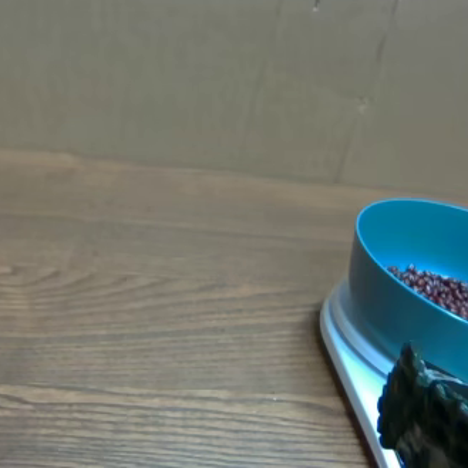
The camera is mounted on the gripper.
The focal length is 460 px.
(1) Moving forward 100 millimeters along where it's aimed, does the hand stay short of the white scale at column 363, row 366?
A) No
B) Yes
Solution: B
(2) How far away is the bright-blue bowl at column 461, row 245 from the hand's fingertips?
A) 242 millimeters
B) 372 millimeters
Solution: B
(3) Side of the white scale with respect to the end effector: left or right?
A) left
B) right
Solution: B
